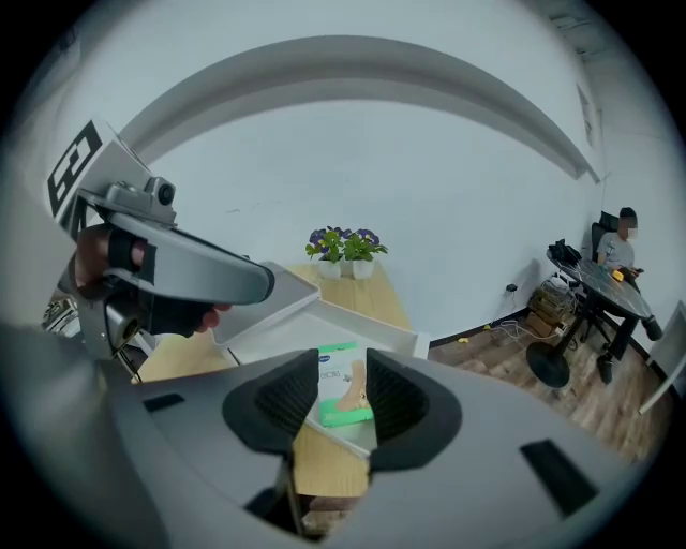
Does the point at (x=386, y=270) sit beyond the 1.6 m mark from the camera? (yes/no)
no

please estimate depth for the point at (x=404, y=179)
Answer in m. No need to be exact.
0.53 m

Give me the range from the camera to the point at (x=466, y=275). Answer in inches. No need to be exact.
29 in

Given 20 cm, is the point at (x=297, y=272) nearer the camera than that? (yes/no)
no

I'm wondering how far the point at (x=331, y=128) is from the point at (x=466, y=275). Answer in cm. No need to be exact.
91 cm

